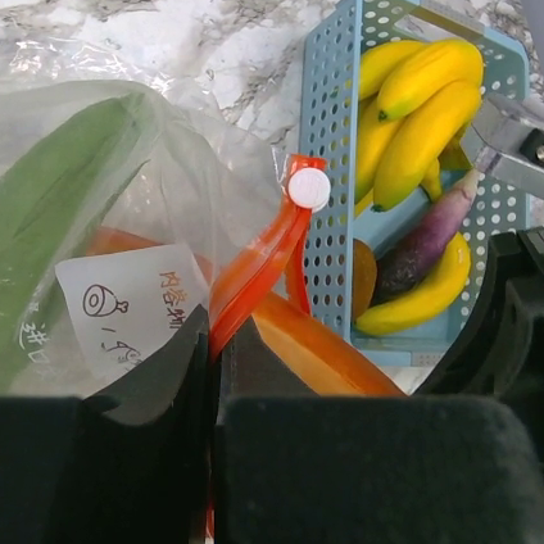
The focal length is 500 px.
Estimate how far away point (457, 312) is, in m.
0.507
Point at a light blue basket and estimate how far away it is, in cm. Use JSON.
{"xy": [381, 12], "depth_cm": 41.2}
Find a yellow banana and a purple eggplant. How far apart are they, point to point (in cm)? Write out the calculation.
Yellow banana: at (433, 297), depth ≈ 45.7 cm
Purple eggplant: at (407, 264), depth ≈ 43.9 cm
Difference in the image plane ≈ 4.2 cm
Depth difference = 45.7 − 43.9 = 1.8 cm
Distance = √(difference in the image plane² + depth difference²) = √(4.2² + 1.8²) = 4.6 cm
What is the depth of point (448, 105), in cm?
38.7
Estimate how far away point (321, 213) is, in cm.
39.0
